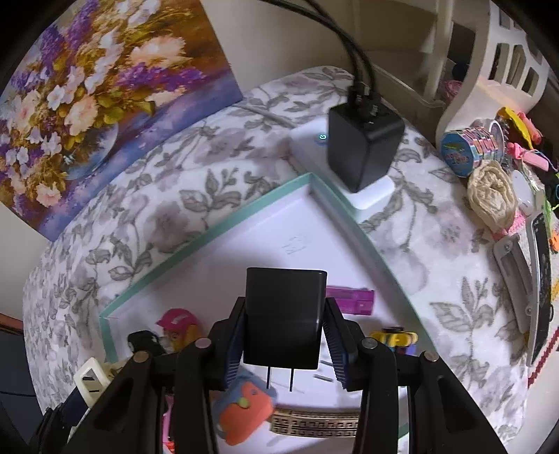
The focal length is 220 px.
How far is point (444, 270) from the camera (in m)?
0.157
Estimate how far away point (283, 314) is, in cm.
10.3
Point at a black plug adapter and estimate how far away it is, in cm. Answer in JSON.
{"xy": [285, 314], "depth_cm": 10.3}
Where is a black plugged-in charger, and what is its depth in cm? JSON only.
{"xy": [363, 149], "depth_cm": 11.5}
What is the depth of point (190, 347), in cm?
7.1
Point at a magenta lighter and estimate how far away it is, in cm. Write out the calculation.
Location: (349, 298)
Edges: (348, 314), (350, 287)
Span in the image = √((350 − 348)² + (314 − 287)²) = 27 px
Physical span ≈ 2.0 cm
Distance = focal length × physical span / span in the image = 220 × 2.0 / 27 = 16.3 cm
